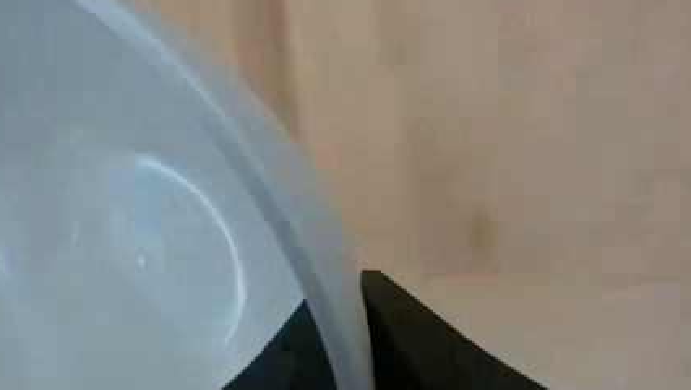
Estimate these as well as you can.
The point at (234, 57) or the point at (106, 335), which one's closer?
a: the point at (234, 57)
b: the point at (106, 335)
b

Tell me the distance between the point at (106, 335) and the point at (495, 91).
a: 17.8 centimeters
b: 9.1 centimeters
a

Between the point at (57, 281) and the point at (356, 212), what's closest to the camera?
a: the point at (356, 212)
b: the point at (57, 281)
b

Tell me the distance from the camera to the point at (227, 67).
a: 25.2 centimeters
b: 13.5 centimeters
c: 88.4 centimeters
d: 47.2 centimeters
a

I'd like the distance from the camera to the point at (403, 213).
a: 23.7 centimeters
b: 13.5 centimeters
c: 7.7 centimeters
a

